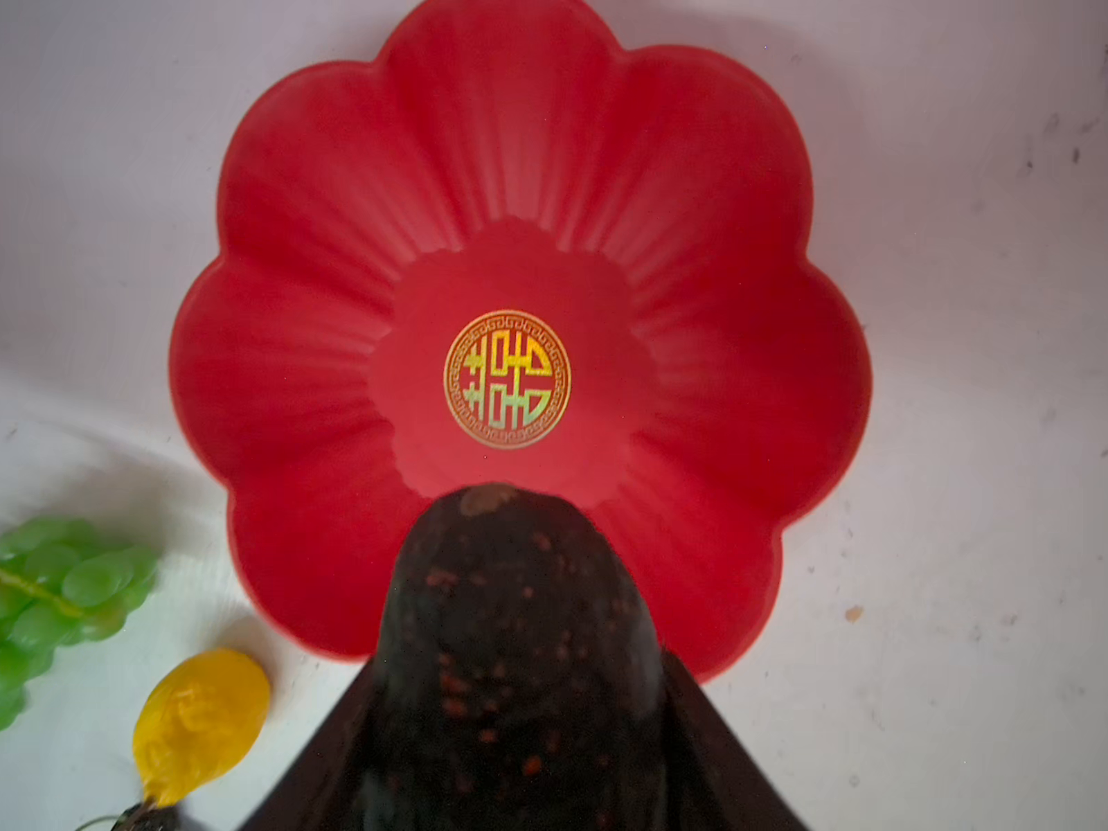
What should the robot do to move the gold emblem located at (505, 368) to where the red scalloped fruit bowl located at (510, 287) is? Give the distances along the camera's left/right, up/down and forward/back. right: 0.2 centimetres, up: 3.4 centimetres and back: 0.4 centimetres
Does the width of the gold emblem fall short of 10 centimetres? yes
